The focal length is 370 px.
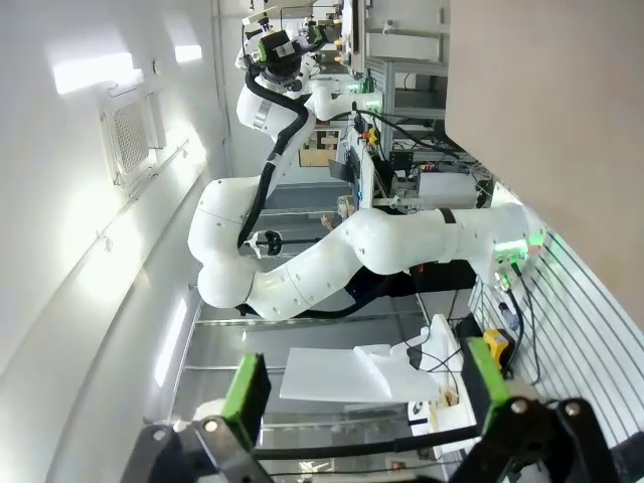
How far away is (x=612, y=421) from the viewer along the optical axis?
0.383 metres

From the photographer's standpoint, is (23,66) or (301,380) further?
(23,66)

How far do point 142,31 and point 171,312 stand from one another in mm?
2363

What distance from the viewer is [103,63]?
1910 mm

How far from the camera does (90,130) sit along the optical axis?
1871mm

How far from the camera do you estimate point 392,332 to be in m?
3.317

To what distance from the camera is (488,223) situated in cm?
66.5

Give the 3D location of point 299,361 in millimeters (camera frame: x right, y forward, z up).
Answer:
(-46, 1003, -307)

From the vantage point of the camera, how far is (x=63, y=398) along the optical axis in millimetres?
1535

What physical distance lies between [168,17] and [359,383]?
3431 mm

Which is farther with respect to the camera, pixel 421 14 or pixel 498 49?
pixel 421 14

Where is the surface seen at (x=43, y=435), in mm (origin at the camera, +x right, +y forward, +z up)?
(-1372, 1314, -921)

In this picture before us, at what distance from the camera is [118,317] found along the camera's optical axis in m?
2.221

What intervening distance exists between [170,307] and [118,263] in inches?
33.93

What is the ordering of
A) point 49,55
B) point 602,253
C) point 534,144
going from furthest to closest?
point 49,55
point 534,144
point 602,253

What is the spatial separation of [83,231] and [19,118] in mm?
787

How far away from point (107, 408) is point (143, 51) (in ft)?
8.595

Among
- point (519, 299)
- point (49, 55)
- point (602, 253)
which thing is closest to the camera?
point (602, 253)

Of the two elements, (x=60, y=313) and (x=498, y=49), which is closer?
(x=498, y=49)

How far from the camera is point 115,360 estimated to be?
2.119m

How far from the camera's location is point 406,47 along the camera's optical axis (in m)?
1.851

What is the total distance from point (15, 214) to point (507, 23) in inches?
76.00

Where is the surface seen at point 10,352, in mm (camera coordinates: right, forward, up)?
(-1399, 1217, -459)
